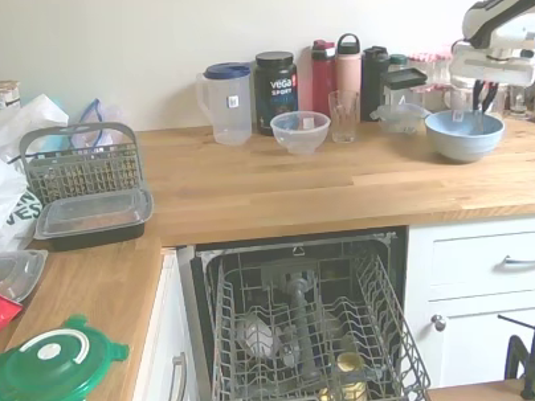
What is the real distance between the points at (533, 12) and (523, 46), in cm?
16.1
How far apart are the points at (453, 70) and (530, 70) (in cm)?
17.1
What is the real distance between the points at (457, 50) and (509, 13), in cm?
27.2
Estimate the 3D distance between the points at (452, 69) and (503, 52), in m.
0.12
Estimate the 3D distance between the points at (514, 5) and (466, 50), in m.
0.28
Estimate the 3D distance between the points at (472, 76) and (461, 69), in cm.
3.1
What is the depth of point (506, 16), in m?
0.99
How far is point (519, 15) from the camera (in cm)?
97.0
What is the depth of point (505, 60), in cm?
122.3
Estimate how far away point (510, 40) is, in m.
1.08
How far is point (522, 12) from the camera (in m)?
0.96
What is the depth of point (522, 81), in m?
1.25
